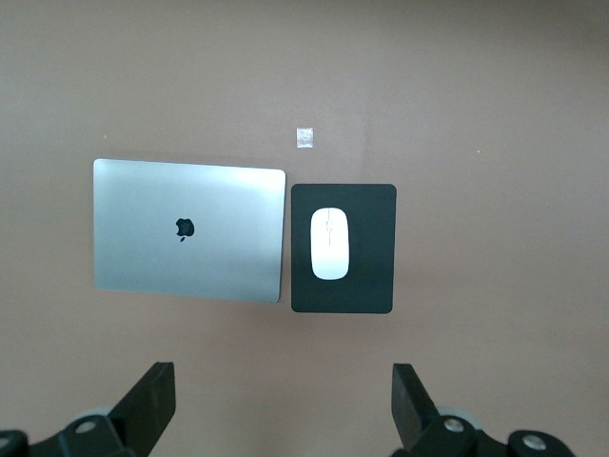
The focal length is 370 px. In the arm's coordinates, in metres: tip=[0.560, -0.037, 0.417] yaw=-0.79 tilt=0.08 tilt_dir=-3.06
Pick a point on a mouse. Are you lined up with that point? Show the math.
Mouse: pixel (328, 221)
Going straight down, the gripper lands at: (315, 232)
Error right in the picture: about 0.021 m
Error up in the picture: about 0.016 m
Picture right, in the arm's axes = (cos(yaw), sin(yaw)) = (cos(-0.79), sin(-0.79)) = (0.704, -0.710)
Picture up, in the arm's axes = (-sin(yaw), cos(yaw)) = (0.710, 0.704)
Move = error right * picture right + error up * picture up = 0.021 * (0.704, -0.710) + 0.016 * (0.710, 0.704) = (0.026, -0.004) m
New position = tip + move = (0.560, -0.037) + (0.026, -0.004) = (0.586, -0.041) m
Distance to move = sqrt(0.026^2 + (-0.004)^2) = 0.026 m
Lined up (within 0.02 m)? 0.026 >= 0.02, so no
